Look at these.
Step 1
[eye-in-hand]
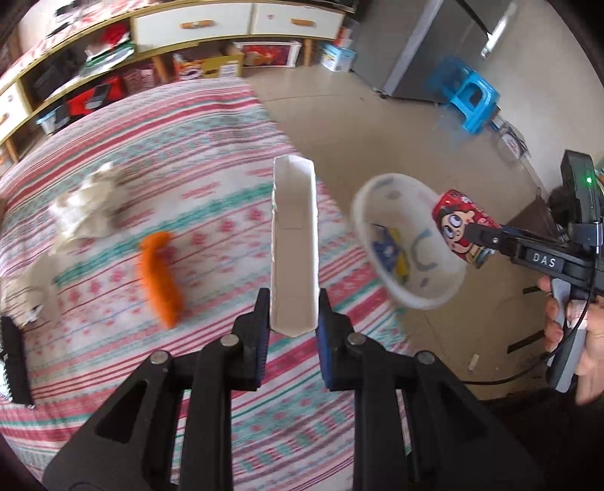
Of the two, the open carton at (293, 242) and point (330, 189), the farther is point (330, 189).
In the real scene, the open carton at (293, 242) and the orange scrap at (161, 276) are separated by 11.0 cm, point to point.
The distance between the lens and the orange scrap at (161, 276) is 15.2 cm.
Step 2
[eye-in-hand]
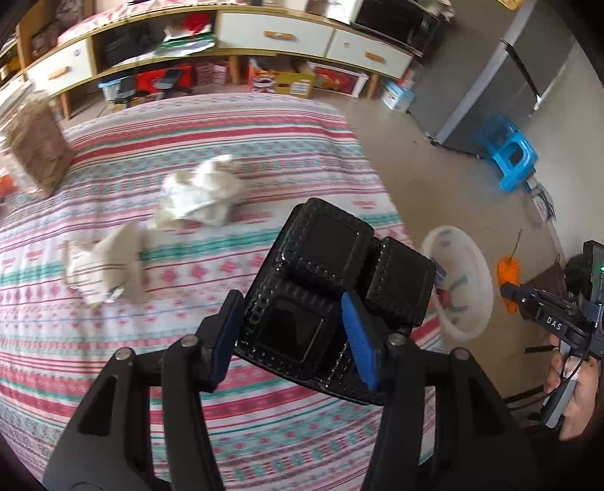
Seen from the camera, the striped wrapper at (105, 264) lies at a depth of 14.6 cm.
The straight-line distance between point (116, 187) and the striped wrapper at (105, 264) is 11.2 cm.
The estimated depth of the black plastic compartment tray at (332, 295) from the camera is 11.7 cm.
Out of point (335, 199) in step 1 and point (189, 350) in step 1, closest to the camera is point (189, 350) in step 1.
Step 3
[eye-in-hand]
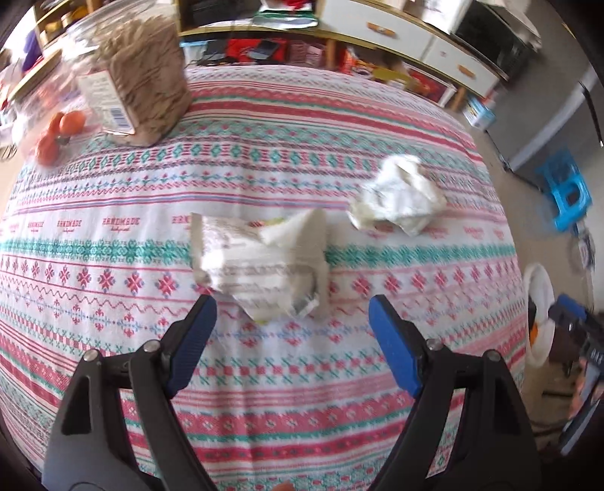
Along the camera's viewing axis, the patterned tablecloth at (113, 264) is 13.8 cm out.
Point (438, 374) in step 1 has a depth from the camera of 5.5 cm.
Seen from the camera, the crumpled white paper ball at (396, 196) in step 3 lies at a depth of 15.5 cm.
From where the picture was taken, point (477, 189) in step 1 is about 92.4 cm away.
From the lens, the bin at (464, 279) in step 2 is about 35.5 cm away.
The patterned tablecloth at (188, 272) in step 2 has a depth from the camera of 19.2 cm.
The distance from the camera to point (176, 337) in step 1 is 15.4 cm.
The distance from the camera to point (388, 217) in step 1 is 37.6 cm.
